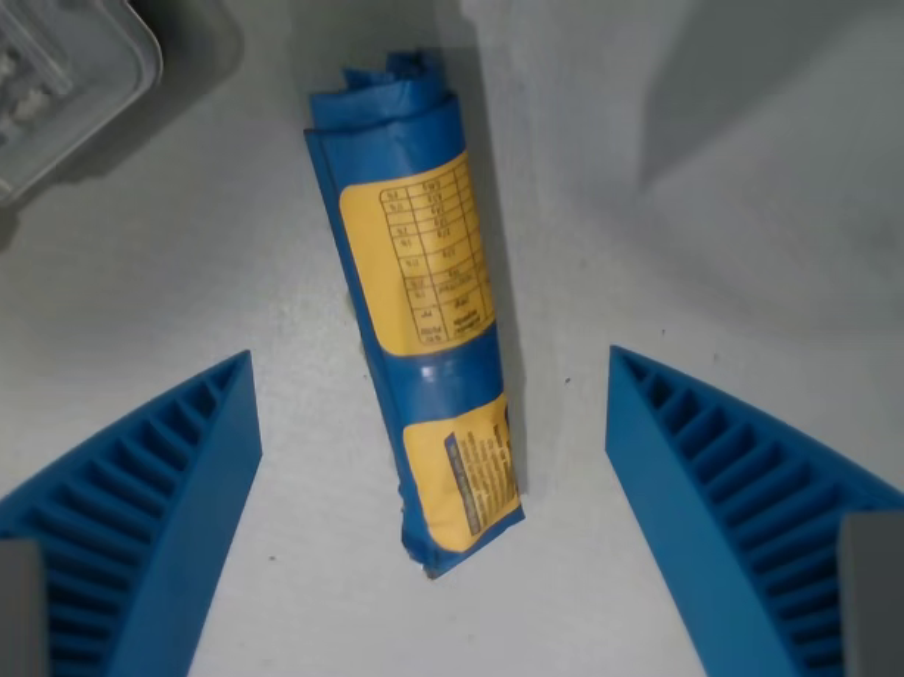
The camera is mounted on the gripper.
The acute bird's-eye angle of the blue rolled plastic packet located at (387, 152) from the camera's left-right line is 80 deg.
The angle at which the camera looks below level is 64 deg.
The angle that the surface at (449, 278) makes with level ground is 17 deg.
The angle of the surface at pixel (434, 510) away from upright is 74 deg.
